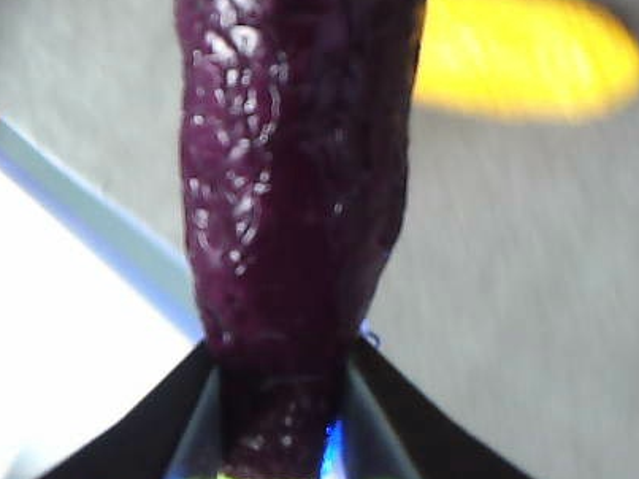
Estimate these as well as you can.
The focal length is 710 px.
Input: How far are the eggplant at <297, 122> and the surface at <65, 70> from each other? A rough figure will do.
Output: around 366 millimeters
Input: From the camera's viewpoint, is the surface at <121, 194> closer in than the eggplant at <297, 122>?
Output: no
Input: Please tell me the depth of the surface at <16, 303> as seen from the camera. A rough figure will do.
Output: around 430 millimeters
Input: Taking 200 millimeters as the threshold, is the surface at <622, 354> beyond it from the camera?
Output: yes
